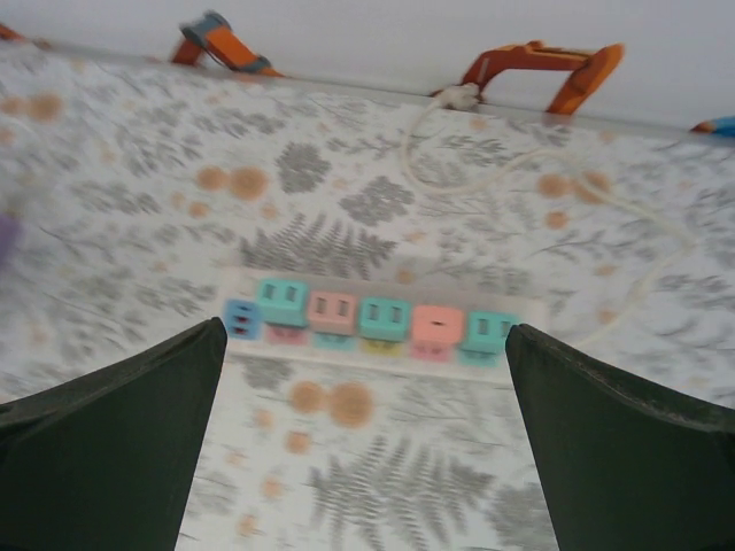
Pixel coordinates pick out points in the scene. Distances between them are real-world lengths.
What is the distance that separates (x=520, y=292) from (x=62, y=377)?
0.443 metres

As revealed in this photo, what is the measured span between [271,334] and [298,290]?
6.1 centimetres

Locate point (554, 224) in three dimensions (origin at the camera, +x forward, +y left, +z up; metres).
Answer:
(0.458, -0.188, 0.050)

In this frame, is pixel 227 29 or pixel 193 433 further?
pixel 227 29

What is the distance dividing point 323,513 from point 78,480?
1.145 ft

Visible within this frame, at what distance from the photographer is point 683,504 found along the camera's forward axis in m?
0.066

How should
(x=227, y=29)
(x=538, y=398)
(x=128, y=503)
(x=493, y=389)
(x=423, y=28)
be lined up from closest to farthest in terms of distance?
(x=128, y=503)
(x=538, y=398)
(x=493, y=389)
(x=423, y=28)
(x=227, y=29)

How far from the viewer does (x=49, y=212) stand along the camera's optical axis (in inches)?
18.67

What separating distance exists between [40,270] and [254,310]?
23.9 centimetres

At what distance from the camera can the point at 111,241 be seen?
1.517 feet

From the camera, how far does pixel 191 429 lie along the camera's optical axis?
0.123 metres

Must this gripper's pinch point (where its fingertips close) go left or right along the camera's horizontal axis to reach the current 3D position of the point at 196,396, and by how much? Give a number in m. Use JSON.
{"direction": "left", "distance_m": 0.047}

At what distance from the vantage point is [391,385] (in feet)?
1.355

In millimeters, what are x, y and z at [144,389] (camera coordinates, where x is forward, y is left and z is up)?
(97, 49, -25)

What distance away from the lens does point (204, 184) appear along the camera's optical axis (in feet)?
1.576

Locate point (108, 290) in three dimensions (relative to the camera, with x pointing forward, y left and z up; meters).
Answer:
(0.446, 0.260, -0.017)

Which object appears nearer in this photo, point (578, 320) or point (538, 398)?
point (538, 398)

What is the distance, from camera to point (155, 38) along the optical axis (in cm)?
52.6

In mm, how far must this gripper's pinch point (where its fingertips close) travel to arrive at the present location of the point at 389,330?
207

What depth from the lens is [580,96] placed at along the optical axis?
495 mm

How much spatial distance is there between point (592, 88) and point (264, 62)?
370 mm

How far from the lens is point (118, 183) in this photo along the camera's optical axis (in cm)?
48.3

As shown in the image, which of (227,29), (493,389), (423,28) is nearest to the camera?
(493,389)

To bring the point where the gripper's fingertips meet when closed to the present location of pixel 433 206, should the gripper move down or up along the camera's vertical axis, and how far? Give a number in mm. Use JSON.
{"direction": "up", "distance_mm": 89}

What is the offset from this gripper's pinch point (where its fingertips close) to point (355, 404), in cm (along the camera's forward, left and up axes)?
(25.9, 1.1, -9.9)

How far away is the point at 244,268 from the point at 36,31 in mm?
418

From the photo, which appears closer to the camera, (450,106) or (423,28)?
(423,28)
